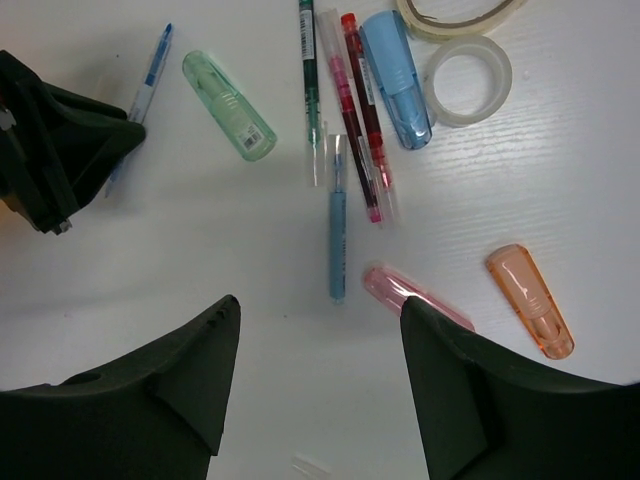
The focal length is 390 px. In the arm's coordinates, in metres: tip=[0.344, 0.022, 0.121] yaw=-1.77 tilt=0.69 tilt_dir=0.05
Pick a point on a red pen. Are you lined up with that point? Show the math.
Red pen: pixel (354, 44)
Going straight down, the gripper lands at: (359, 242)
Gap right in the image ≈ -0.003 m
Gap up in the image ≈ 0.129 m
Image right, in the arm's axes = (cos(yaw), sin(yaw)) = (cos(-1.77), sin(-1.77)) = (-0.198, -0.980)
Image up, in the arm's axes = (-sin(yaw), cos(yaw)) = (0.980, -0.198)
Move = gap right × image right + gap up × image up = -0.003 × (-0.198, -0.980) + 0.129 × (0.980, -0.198) = (0.127, -0.023) m
New position = tip + move = (0.344, 0.022) + (0.127, -0.023) = (0.471, -0.001) m
Length of the move = √(0.127² + (-0.023)²) = 0.129 m
Lined up (within 0.02 m)? 0.129 ≥ 0.02, so no
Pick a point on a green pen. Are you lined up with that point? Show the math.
Green pen: pixel (250, 134)
Going straight down, the gripper lands at: (359, 242)
Gap right in the image ≈ -0.072 m
Gap up in the image ≈ 0.075 m
Image right, in the arm's axes = (cos(yaw), sin(yaw)) = (cos(-1.77), sin(-1.77)) = (-0.198, -0.980)
Image up, in the arm's axes = (-sin(yaw), cos(yaw)) = (0.980, -0.198)
Move = gap right × image right + gap up × image up = -0.072 × (-0.198, -0.980) + 0.075 × (0.980, -0.198) = (0.088, 0.056) m
New position = tip + move = (0.344, 0.022) + (0.088, 0.056) = (0.432, 0.078) m
Length of the move = √(0.088² + 0.056²) = 0.104 m
Lined up (within 0.02 m)? 0.104 ≥ 0.02, so no
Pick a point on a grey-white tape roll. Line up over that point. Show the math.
Grey-white tape roll: pixel (476, 45)
Going straight down, the gripper lands at: (359, 242)
Gap right in the image ≈ 0.071 m
Gap up in the image ≈ 0.123 m
Image right, in the arm's axes = (cos(yaw), sin(yaw)) = (cos(-1.77), sin(-1.77)) = (-0.198, -0.980)
Image up, in the arm's axes = (-sin(yaw), cos(yaw)) = (0.980, -0.198)
Move = gap right × image right + gap up × image up = 0.071 × (-0.198, -0.980) + 0.123 × (0.980, -0.198) = (0.106, -0.094) m
New position = tip + move = (0.344, 0.022) + (0.106, -0.094) = (0.450, -0.072) m
Length of the move = √(0.106² + (-0.094)²) = 0.142 m
Lined up before the move (within 0.02 m)? 0.142 ≥ 0.02, so no
